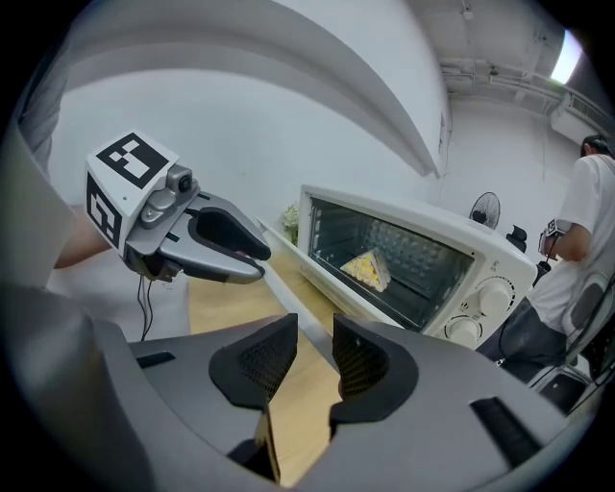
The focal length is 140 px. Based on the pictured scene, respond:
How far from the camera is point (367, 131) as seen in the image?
24.53 inches

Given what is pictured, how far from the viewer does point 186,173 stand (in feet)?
0.334

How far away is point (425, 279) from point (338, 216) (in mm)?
313

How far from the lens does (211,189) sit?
0.347 m

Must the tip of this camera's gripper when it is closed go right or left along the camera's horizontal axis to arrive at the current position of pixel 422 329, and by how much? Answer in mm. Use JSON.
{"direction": "right", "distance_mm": 191}

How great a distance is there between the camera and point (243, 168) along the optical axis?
1.243 feet

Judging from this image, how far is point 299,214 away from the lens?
0.351m

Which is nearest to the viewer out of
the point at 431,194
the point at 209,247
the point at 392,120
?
the point at 209,247

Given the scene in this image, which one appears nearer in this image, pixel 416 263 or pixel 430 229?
pixel 430 229

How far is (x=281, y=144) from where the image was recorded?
41.5 cm

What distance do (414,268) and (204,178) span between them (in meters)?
0.651

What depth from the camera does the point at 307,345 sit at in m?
0.251

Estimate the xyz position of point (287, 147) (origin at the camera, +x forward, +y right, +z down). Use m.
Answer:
(0.433, -0.079, -0.326)

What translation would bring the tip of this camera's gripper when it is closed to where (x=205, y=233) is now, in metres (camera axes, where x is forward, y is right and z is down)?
(0.051, -0.126, -0.067)

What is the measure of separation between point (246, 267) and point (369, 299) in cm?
25.7

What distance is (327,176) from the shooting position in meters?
0.586

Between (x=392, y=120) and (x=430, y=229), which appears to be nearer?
(x=430, y=229)

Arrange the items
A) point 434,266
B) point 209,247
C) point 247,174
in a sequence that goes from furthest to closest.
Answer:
point 247,174
point 434,266
point 209,247

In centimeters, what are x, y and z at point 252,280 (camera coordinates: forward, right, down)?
(13.7, -5.9, 3.6)

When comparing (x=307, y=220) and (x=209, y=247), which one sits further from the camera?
(x=307, y=220)

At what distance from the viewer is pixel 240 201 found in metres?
0.415

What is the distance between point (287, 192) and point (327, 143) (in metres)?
0.267

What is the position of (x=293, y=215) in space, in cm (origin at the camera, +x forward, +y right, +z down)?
(49.1, -6.1, -9.8)

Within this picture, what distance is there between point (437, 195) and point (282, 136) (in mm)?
2750

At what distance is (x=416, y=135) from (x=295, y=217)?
41.70 inches

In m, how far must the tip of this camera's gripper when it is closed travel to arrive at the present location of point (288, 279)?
0.331

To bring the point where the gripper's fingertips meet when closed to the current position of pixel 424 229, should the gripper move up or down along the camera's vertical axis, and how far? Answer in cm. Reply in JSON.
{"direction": "up", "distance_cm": 7.2}
